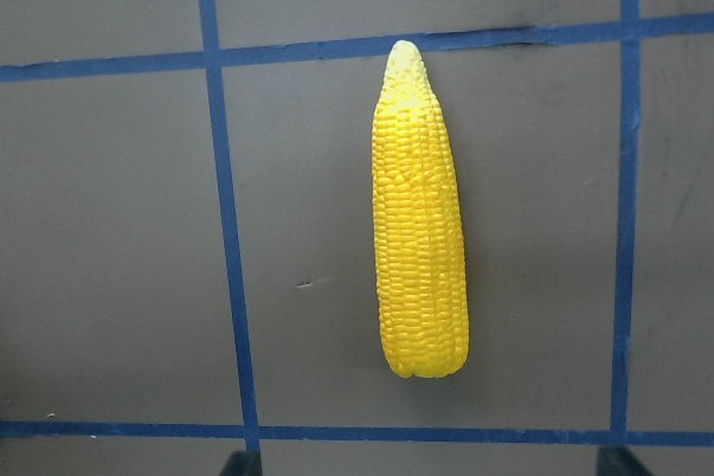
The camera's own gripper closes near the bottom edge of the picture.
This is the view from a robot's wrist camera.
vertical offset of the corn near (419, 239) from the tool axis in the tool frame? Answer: Move the gripper 5.7 cm up.
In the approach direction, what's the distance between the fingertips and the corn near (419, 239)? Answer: 13.3 cm in the pointing direction.
